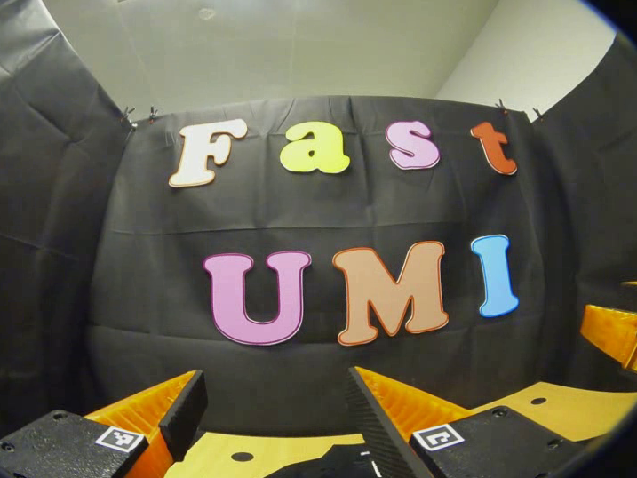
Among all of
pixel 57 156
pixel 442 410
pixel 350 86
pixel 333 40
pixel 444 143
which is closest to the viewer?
pixel 442 410

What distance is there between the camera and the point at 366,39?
5.134 feet

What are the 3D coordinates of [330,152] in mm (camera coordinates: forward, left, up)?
(887, -47, 322)

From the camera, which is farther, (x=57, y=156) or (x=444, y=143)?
(x=444, y=143)

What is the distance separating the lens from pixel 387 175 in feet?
2.793

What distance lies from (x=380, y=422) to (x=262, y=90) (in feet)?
8.308

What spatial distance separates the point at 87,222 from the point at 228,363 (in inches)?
26.54

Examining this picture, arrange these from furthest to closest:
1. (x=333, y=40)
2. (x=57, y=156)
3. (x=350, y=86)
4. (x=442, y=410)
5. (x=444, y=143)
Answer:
(x=350, y=86), (x=333, y=40), (x=444, y=143), (x=57, y=156), (x=442, y=410)

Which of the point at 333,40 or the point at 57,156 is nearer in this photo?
the point at 57,156

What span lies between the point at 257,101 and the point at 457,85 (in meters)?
1.823

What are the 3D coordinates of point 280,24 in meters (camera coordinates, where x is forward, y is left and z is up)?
(1.397, 0.186, 1.694)

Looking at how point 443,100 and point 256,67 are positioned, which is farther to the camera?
point 256,67

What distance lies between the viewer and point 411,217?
0.791 meters

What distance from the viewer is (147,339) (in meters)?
0.650

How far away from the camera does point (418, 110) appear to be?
0.957 m

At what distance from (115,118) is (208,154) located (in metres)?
0.457

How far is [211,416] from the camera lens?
60.1cm

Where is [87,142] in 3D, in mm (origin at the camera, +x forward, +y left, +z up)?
(647, 753, 372)

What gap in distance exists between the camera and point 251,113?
0.979 m

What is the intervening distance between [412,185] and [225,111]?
0.792 meters

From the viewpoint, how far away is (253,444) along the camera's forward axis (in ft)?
1.758

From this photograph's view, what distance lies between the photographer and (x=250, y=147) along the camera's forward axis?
2.984 feet

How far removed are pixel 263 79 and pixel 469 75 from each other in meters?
1.680
